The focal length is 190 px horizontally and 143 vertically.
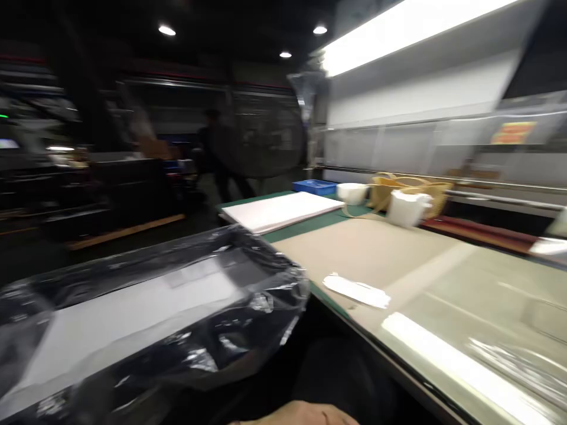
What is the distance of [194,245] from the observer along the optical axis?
57.4cm

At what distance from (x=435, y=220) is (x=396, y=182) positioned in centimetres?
25.2

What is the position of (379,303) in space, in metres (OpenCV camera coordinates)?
(0.183, 0.230, 0.361)

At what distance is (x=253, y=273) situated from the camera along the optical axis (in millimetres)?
578

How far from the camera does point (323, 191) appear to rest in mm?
1094

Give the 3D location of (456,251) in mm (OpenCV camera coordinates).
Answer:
(503, 152, 558)

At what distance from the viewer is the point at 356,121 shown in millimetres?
918

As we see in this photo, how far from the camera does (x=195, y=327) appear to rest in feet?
0.898

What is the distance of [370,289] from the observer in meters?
0.385

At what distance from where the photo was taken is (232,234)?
0.619 m

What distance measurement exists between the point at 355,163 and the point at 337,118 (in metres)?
0.336

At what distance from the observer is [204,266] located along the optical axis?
1.989ft

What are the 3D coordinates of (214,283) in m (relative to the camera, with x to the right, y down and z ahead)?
(-0.200, 0.271, 0.537)

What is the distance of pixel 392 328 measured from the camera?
1019 mm
